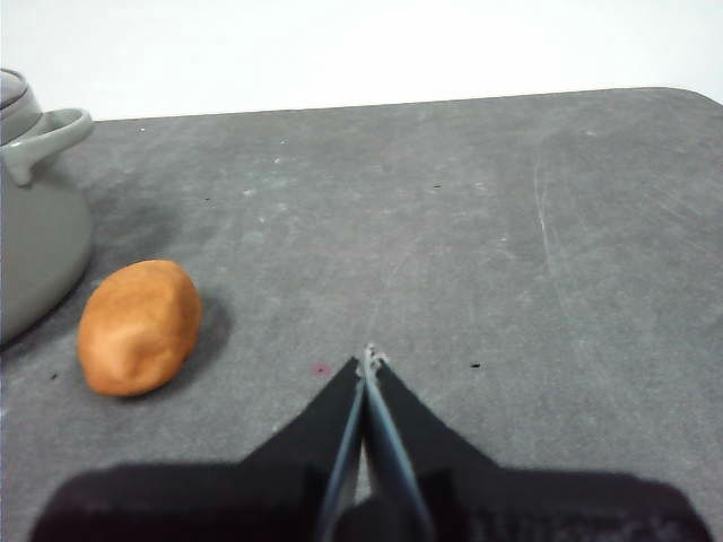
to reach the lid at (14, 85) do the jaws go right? No.
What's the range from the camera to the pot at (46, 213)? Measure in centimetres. 32.4
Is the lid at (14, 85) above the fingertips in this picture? Yes.
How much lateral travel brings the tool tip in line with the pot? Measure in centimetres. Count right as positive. -20.5
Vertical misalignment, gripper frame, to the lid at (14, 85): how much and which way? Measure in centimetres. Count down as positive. -6.5
